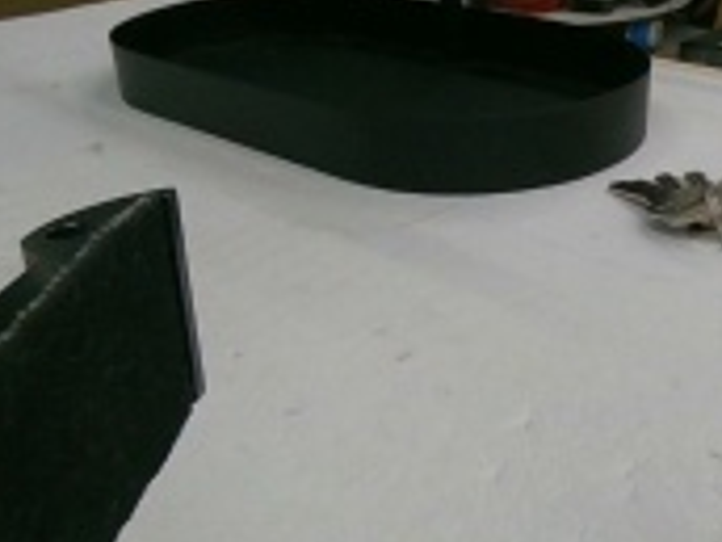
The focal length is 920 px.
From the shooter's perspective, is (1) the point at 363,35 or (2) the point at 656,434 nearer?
(2) the point at 656,434

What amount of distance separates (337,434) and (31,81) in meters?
0.368

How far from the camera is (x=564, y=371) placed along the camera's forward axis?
232 mm

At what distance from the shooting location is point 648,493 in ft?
0.624

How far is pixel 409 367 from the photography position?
9.50 inches

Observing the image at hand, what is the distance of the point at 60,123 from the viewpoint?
1.470ft

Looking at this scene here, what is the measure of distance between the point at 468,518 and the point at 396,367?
5.8 centimetres

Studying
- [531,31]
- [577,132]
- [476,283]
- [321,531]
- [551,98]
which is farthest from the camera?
[531,31]

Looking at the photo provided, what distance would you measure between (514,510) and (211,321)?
116 millimetres

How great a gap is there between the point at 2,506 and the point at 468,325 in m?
0.195

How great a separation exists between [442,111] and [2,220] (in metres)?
0.182

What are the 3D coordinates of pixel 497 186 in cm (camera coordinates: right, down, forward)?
(5.1, -3.1, 33.1)

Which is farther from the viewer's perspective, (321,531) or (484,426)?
(484,426)

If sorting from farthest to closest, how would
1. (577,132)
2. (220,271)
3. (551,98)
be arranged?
(551,98) > (577,132) > (220,271)

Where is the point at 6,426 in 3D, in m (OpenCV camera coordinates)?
(-0.023, 0.010, 0.068)

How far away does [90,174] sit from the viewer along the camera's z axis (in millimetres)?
386

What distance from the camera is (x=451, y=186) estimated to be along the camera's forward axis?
33.4 cm

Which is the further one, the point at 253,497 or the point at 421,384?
the point at 421,384

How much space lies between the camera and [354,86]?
18.11 inches

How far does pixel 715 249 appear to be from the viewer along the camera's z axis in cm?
27.8

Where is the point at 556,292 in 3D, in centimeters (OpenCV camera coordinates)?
(5.8, 0.6, 26.7)

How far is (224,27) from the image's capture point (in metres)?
0.548

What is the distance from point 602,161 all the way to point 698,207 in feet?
0.185
